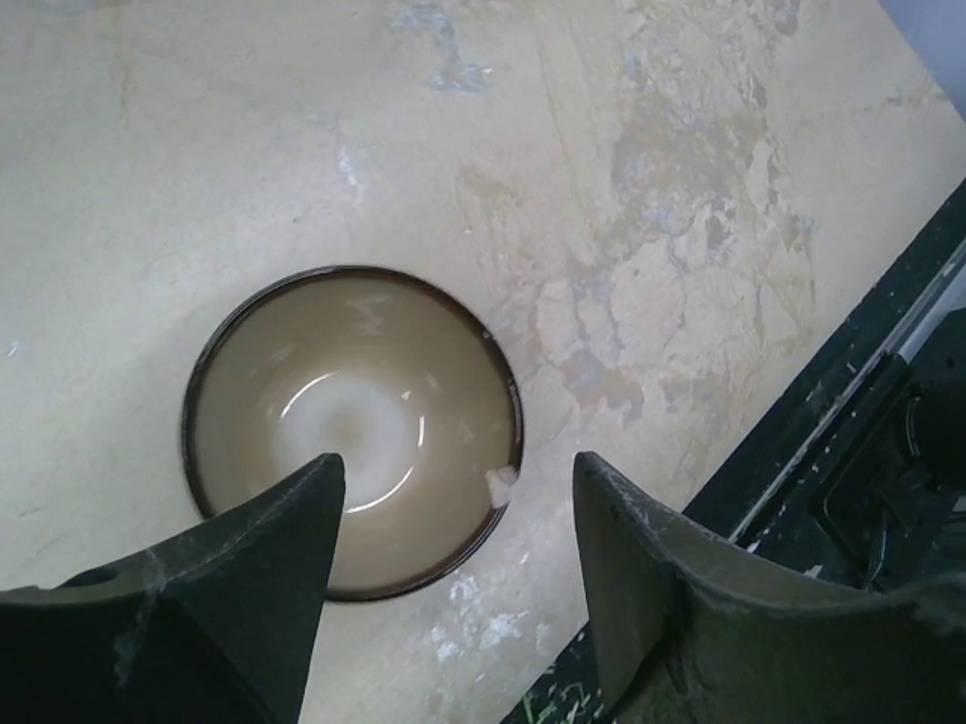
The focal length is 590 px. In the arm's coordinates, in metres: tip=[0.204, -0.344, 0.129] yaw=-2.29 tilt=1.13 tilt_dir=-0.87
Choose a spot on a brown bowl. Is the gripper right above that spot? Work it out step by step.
Brown bowl: at (359, 362)
Going straight down, the gripper lands at: (387, 491)
Error right in the image ≈ -0.016 m
Error up in the image ≈ 0.054 m
Image right, in the arm's axes = (cos(yaw), sin(yaw)) = (cos(-2.29), sin(-2.29)) = (-0.659, -0.752)
Image up, in the arm's axes = (-sin(yaw), cos(yaw)) = (0.752, -0.659)
Move = error right × image right + error up × image up = -0.016 × (-0.659, -0.752) + 0.054 × (0.752, -0.659) = (0.051, -0.024) m
Target = tip + move = (0.204, -0.344) + (0.051, -0.024) = (0.255, -0.368) m
Distance to move = √(0.051² + (-0.024)²) = 0.056 m
Lined up (within 0.02 m)? 0.056 ≥ 0.02, so no
